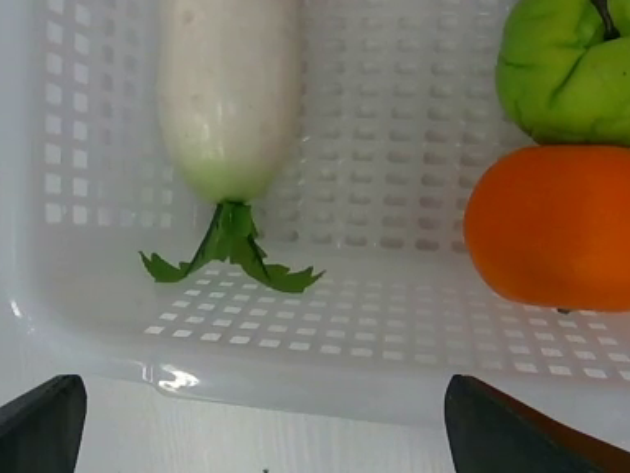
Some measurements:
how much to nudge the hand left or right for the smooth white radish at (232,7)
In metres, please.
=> left: 0.011 m
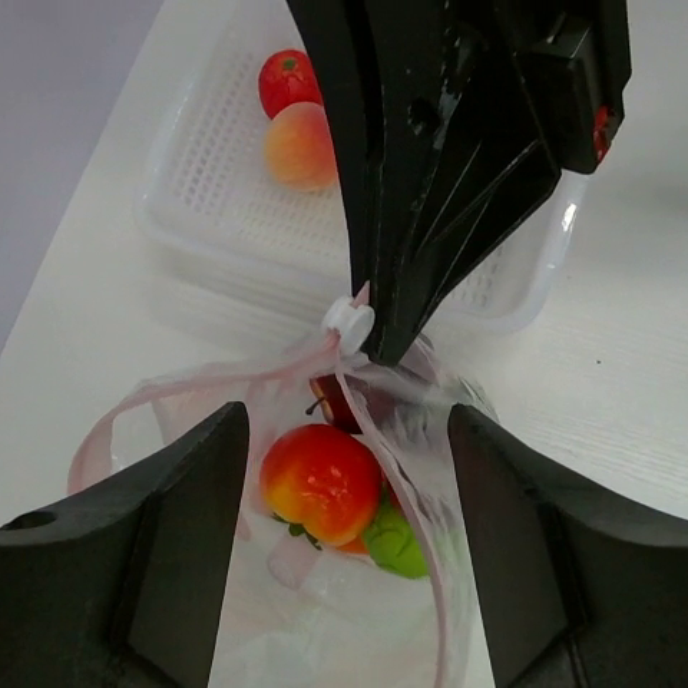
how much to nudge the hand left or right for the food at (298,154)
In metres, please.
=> left: 0.053 m
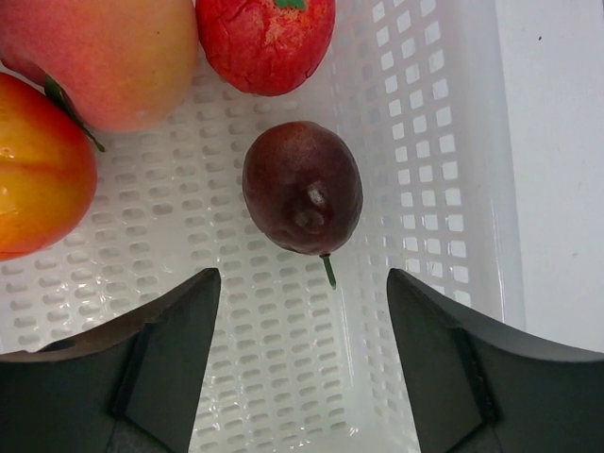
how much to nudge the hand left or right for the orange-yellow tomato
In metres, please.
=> left: 0.093 m
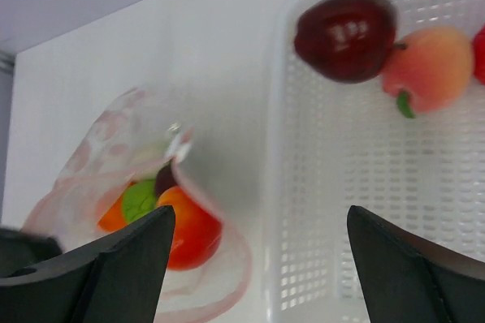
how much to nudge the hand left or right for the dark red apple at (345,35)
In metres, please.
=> right: 0.068 m
